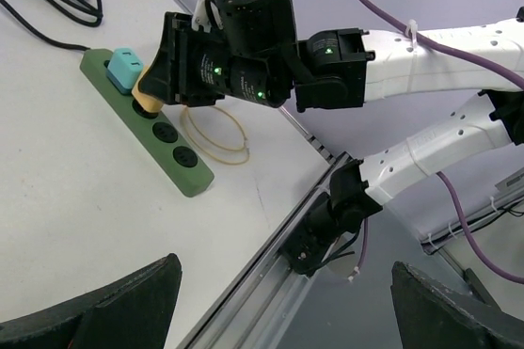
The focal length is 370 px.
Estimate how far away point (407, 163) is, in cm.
48.2
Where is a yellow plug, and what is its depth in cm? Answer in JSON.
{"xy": [151, 105], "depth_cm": 49.3}
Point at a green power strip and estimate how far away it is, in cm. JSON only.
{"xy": [157, 135], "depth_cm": 51.1}
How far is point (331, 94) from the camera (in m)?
0.38
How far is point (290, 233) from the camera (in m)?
0.61
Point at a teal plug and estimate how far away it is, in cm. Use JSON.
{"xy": [124, 68], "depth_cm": 48.2}
